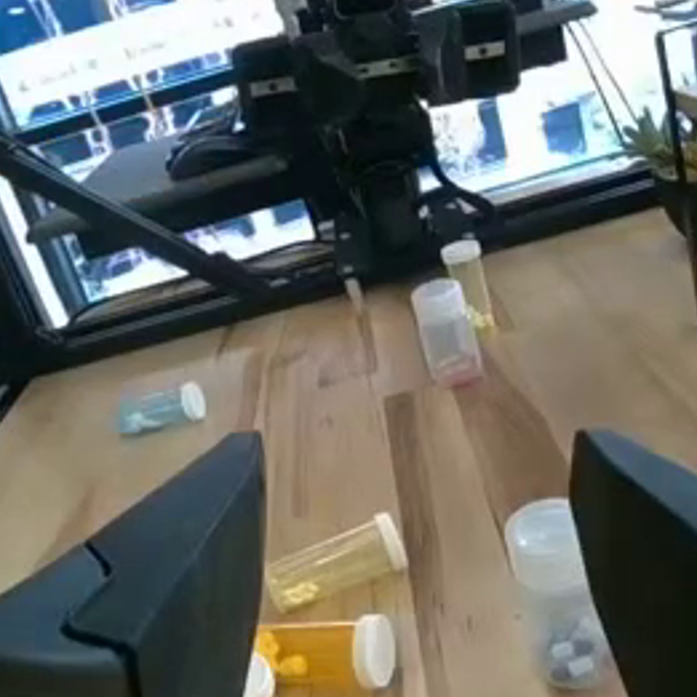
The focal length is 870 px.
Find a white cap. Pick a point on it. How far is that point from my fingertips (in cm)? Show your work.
Where the fingertips would meet: at (437, 464), depth ≈ 10.9 cm
White cap: at (372, 631), depth ≈ 32.8 cm
Ahead = object depth − fingertip depth = 32.8 − 10.9 = 21.9 cm
Right of the fingertips ≈ -0.3 cm
Down from the fingertips ≈ 10.1 cm
Distance = √(ahead² + right² + down²) = √(21.9² + (-0.3)² + 10.1²) = 24.1 cm
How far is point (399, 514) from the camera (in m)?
0.432
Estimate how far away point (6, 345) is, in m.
0.759
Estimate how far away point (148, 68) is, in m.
3.126
